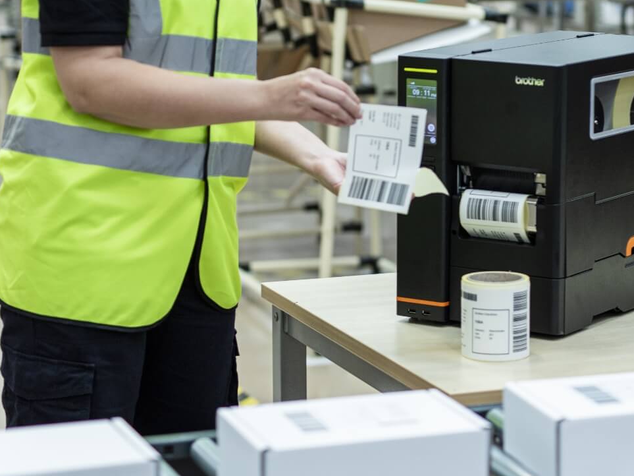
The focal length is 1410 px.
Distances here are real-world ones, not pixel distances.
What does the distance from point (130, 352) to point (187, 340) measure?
0.37 feet

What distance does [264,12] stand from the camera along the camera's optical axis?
4594 millimetres

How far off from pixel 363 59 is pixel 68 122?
239 cm

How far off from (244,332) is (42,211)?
8.44ft

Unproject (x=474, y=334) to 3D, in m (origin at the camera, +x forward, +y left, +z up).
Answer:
(1.76, -0.19, -0.12)

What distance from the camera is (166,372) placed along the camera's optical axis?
1.94 metres

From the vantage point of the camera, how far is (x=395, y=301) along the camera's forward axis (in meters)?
2.05

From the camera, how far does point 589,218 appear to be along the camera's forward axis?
1.83 metres

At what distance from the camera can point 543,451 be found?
3.97 feet

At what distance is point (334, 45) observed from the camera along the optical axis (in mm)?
3952

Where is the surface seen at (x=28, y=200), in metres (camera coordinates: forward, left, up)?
(1.78, 0.37, 0.05)

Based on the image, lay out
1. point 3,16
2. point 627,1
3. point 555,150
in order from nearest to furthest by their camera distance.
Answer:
point 555,150, point 627,1, point 3,16

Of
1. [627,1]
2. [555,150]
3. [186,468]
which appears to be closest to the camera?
[186,468]

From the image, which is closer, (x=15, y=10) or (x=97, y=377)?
(x=97, y=377)

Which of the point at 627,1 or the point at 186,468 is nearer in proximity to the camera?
the point at 186,468

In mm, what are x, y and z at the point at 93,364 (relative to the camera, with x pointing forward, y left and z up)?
(1810, 287, -162)

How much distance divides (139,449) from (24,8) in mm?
810

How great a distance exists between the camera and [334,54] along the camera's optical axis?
3956 mm

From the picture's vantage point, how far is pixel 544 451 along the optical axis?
47.6 inches

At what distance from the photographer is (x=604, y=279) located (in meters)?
1.90

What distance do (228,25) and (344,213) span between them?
3.94m

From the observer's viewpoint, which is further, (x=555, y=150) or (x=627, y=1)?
(x=627, y=1)

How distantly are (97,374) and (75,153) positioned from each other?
0.95 feet
